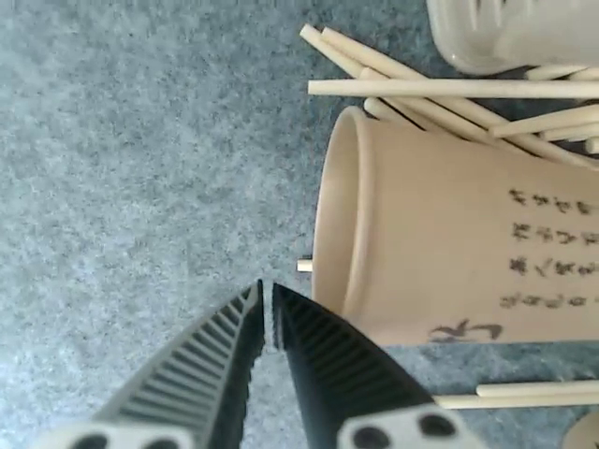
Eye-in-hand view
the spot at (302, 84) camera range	15 cm
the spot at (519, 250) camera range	11 cm
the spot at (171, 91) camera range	15 cm
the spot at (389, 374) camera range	9 cm
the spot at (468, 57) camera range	15 cm
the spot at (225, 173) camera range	16 cm
